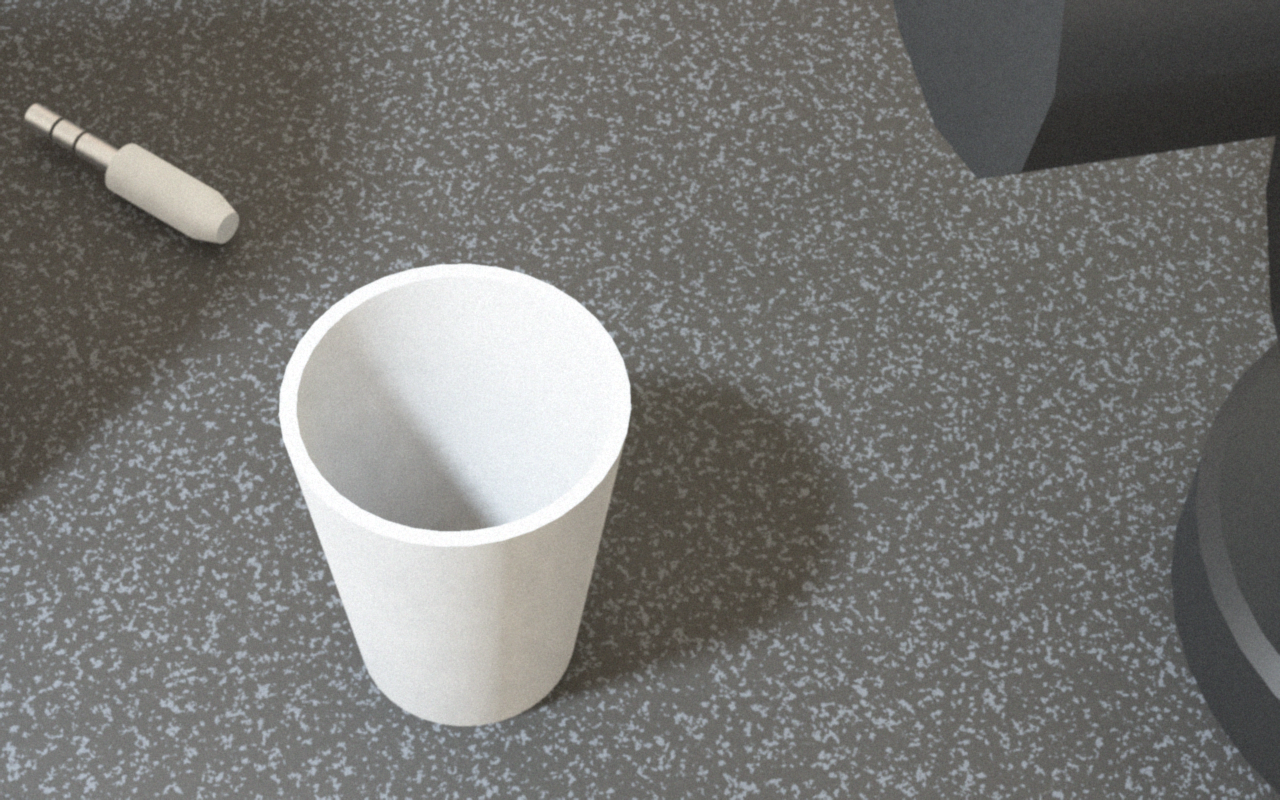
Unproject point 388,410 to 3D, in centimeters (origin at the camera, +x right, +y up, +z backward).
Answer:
(-5.1, -0.2, -52.0)

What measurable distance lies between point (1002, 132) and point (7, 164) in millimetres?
306

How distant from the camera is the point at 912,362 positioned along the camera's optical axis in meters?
0.596

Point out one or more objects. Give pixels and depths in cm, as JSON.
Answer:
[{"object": "plug", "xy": [144, 179], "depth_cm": 60.8}]

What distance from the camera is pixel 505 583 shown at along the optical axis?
0.480m

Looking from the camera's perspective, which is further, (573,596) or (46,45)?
(46,45)

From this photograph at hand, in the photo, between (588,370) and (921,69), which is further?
(588,370)

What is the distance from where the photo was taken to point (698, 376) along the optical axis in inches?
23.32

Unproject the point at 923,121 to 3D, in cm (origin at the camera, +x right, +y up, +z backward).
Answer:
(7.1, 7.0, -64.2)

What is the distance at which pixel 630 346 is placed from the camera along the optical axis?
0.597 metres

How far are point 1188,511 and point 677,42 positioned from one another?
0.630ft

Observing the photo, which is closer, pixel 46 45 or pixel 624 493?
pixel 624 493

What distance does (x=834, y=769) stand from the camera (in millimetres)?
532

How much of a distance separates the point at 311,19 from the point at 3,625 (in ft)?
0.625

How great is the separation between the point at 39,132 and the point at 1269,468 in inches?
11.94

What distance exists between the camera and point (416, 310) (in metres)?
0.505

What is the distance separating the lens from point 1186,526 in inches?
21.46

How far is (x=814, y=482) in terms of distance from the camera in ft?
1.887
